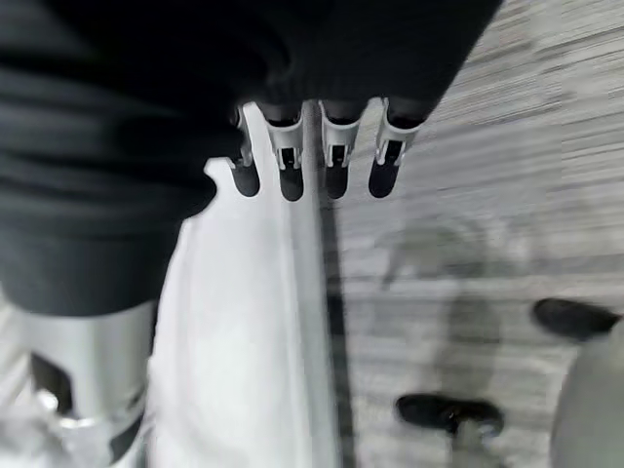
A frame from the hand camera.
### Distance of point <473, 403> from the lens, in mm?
~568 millimeters

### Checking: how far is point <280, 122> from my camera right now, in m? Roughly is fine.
~0.13 meters

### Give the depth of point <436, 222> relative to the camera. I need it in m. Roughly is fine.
~0.59 meters

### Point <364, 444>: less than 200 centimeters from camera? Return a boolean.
true

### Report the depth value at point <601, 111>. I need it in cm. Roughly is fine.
~49 centimeters

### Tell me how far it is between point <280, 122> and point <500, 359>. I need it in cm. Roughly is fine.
~61 centimeters

